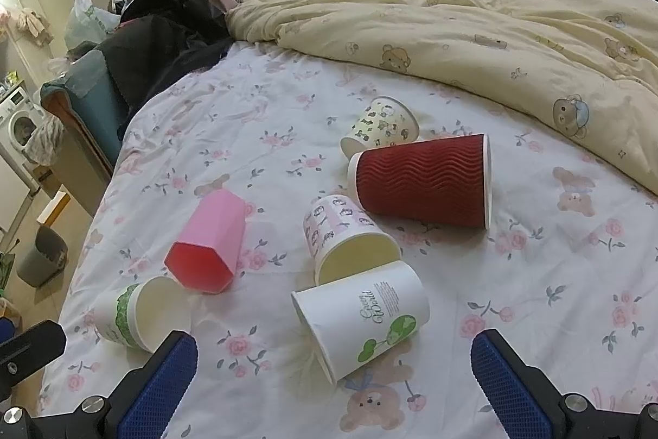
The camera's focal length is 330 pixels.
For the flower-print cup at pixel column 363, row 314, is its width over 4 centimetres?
Yes.
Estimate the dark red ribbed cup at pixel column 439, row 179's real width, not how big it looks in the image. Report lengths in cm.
~6.9 centimetres.
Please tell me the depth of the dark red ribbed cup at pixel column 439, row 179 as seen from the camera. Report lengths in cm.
~26.0 centimetres.
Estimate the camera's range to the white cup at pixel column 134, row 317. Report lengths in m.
~0.228 metres.
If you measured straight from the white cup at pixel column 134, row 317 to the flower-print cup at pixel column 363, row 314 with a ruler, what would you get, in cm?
~18.0 centimetres.
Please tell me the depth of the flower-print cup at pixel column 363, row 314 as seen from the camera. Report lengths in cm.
~20.4 centimetres.
